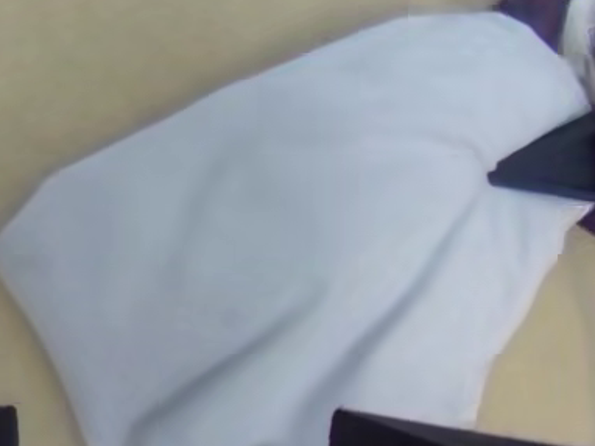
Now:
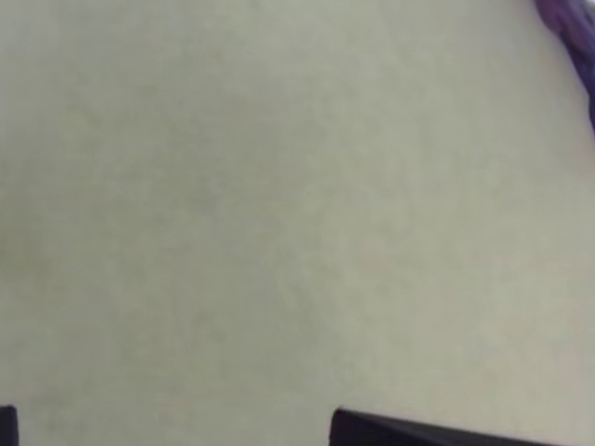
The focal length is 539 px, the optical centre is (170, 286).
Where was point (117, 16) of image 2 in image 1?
[78, 134]
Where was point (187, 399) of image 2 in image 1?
out of view
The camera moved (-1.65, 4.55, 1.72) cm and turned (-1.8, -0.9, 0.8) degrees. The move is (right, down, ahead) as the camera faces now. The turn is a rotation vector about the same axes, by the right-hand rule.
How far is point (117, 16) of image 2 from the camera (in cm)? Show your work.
Same point in image 1: (78, 134)
Lens distortion: too large to triangulate
Depth ≈ 22.5 cm
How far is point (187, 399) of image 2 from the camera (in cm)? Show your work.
Same point in image 1: out of view, so can't triangulate
Depth ≈ 21.5 cm
